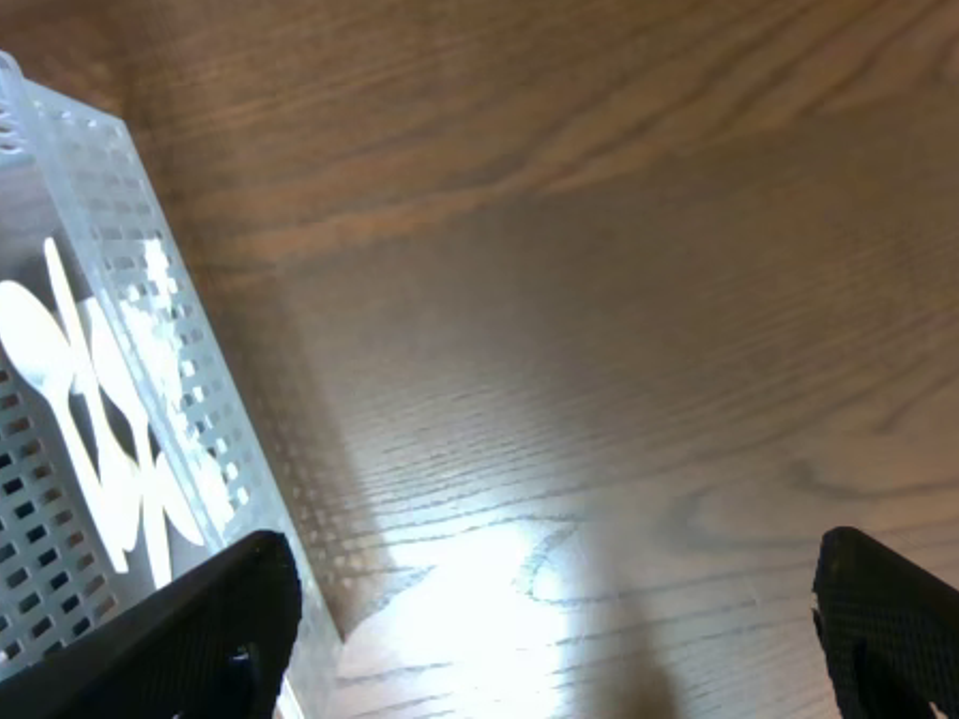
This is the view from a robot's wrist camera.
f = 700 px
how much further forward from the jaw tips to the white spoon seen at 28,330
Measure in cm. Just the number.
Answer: 24.7
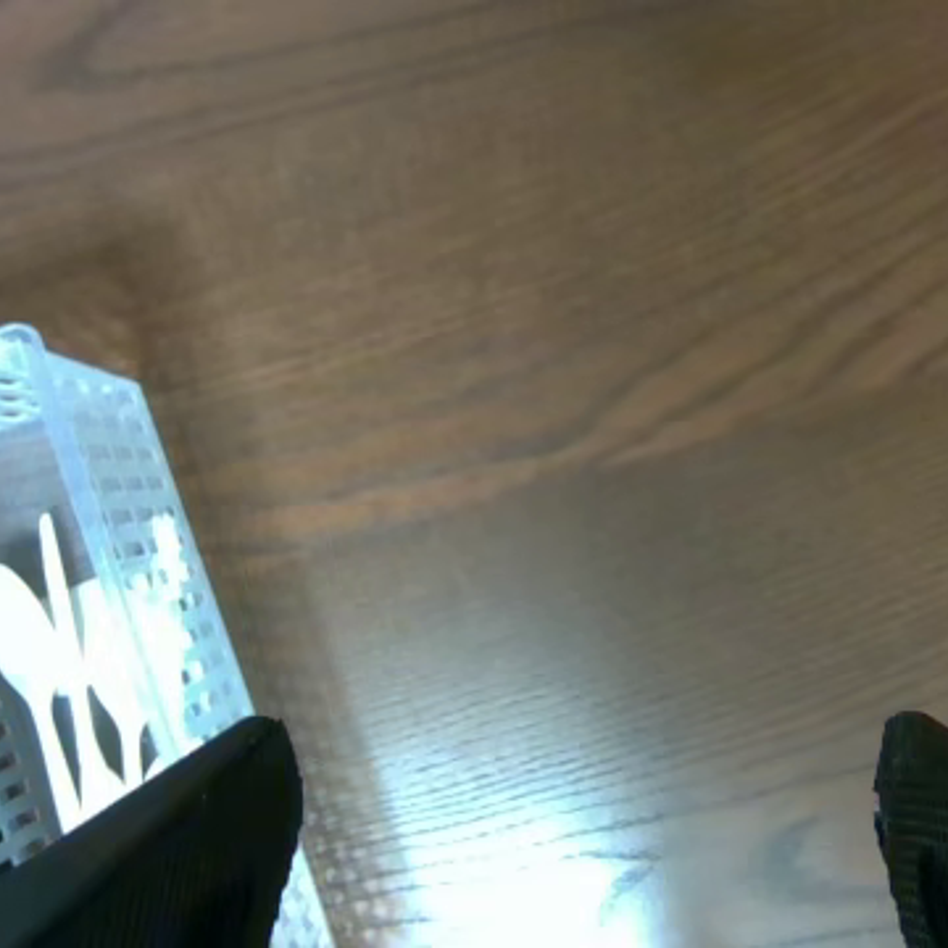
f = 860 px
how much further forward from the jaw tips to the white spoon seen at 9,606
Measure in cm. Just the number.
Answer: 24.2
